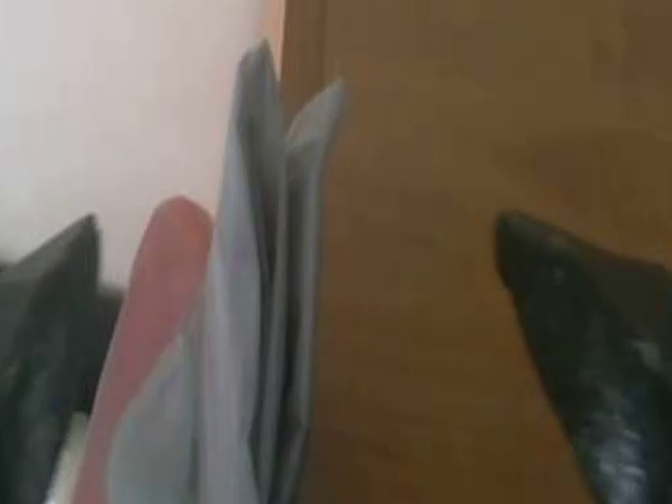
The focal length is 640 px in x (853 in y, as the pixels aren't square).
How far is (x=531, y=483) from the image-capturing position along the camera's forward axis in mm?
159

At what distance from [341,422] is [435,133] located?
0.259ft

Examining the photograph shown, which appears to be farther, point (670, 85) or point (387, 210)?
point (670, 85)

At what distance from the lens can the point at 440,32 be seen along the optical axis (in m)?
0.22

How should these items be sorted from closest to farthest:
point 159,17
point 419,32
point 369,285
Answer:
point 369,285, point 419,32, point 159,17

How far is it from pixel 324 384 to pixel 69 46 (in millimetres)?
378

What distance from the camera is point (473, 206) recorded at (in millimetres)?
191

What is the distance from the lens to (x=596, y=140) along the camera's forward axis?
0.21m

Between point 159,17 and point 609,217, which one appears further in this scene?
point 159,17

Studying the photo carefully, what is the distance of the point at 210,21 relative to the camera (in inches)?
17.30

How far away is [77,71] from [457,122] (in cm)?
35.7

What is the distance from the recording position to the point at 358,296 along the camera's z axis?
16.9cm

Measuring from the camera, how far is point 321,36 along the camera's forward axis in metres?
0.20

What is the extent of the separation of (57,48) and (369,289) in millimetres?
372

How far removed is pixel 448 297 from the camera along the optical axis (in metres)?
0.17

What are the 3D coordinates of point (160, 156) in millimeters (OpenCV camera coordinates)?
(-149, -59, 521)

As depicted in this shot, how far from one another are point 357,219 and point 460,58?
0.07 meters

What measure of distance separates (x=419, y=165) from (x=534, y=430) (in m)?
0.06

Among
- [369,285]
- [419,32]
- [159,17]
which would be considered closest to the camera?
[369,285]

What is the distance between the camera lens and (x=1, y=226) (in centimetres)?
57.8

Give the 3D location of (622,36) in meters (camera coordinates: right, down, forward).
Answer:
(0.099, -0.057, 0.239)

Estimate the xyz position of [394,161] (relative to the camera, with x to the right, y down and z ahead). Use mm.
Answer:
(16, -20, 191)

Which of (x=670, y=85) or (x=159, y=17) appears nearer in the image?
(x=670, y=85)
